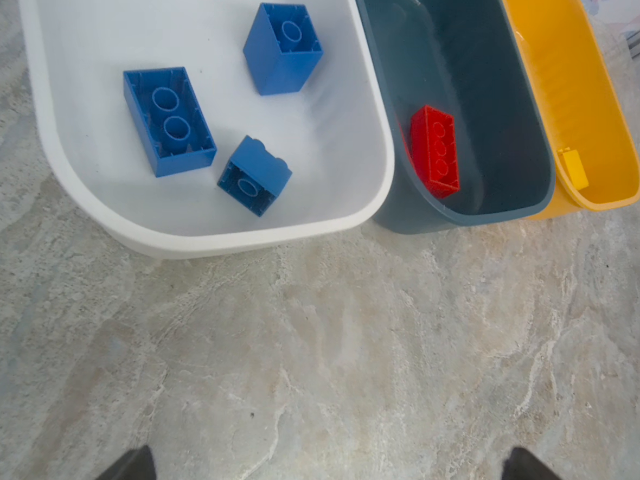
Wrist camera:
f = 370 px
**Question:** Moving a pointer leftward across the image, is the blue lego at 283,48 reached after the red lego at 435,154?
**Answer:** yes

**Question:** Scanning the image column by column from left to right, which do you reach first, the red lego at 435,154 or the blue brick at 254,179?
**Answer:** the blue brick

